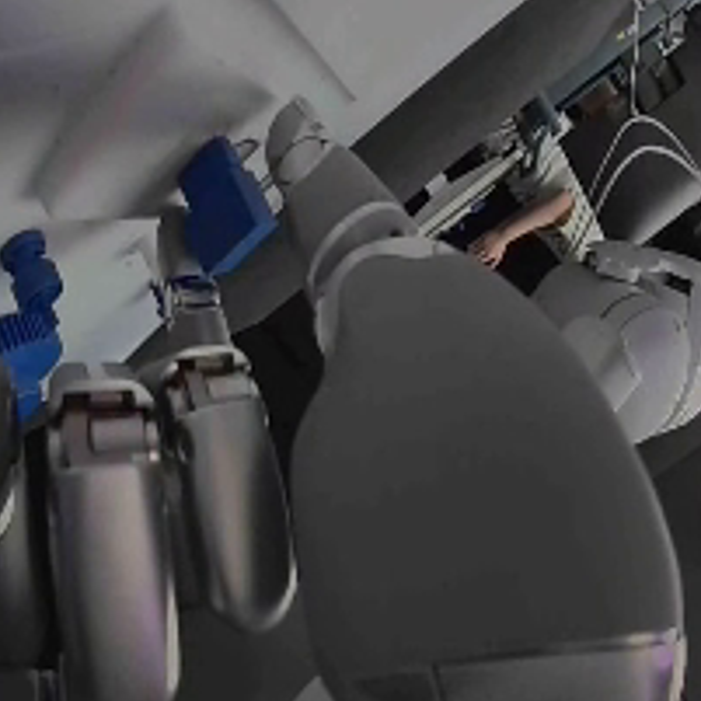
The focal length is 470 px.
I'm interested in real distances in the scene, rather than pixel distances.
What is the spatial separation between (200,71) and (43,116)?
1.37 inches

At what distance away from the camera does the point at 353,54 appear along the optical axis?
0.435 ft

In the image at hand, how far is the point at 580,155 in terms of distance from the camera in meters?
1.256

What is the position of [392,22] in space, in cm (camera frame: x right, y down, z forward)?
(1.4, -7.9, 12.9)

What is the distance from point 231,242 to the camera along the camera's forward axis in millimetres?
116

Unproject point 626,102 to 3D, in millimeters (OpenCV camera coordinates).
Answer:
(805, -551, 1161)

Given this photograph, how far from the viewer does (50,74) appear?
0.229 ft

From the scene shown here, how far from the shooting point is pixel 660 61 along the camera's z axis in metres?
1.107

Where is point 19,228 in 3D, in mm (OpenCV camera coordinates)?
(-86, -25, 101)

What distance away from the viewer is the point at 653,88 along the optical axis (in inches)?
44.37

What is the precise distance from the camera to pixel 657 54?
43.60 inches

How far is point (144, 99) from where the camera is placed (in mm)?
85

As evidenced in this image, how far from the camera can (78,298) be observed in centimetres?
16.6
